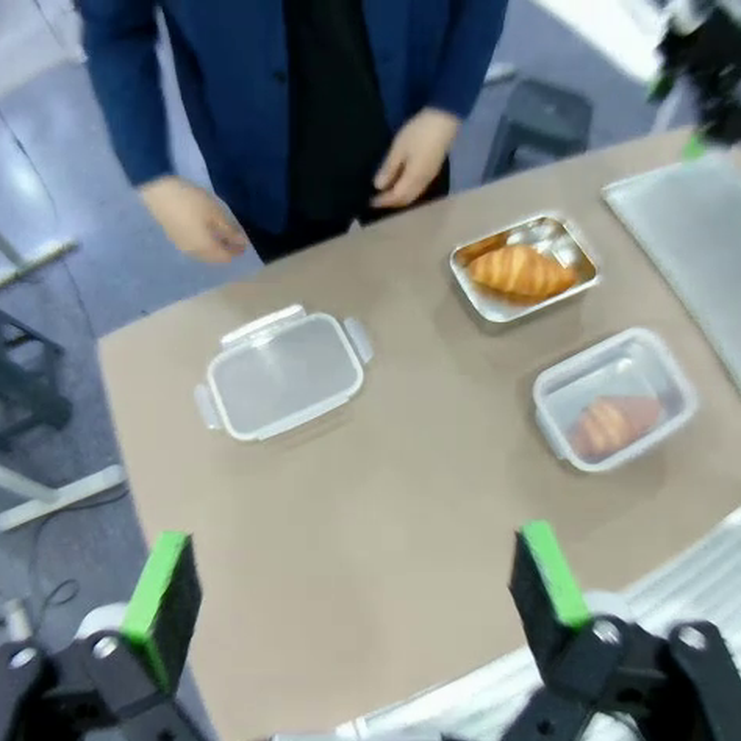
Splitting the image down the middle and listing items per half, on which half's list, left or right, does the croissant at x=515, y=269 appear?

Right.

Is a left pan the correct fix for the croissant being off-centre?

No.

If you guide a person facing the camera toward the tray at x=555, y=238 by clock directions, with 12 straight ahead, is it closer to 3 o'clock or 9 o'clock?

9 o'clock.

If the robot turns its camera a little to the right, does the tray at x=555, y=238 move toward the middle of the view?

Yes.

